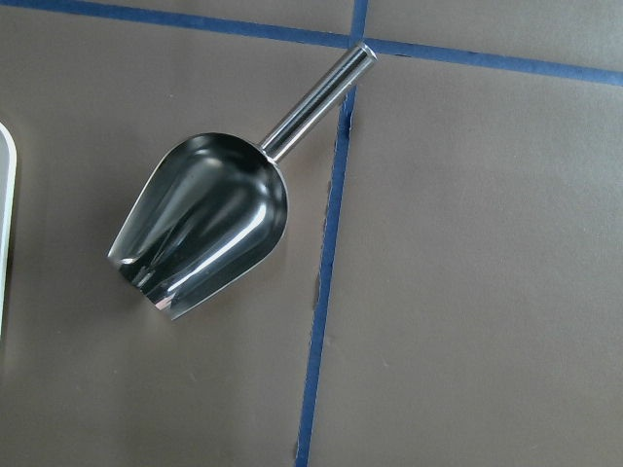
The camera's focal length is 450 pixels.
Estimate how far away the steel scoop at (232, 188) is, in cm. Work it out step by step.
Physical size ~ 23.5 cm
Opposite edges: (135, 286), (371, 50)
Size in the image = sqrt((371 - 135)**2 + (286 - 50)**2) = 334 px
Distance = focal length * physical size / size in the image = 450 * 23.5 / 334 = 31.7 cm
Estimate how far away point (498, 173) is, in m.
0.348
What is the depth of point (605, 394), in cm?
36.1
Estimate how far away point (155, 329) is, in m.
0.353
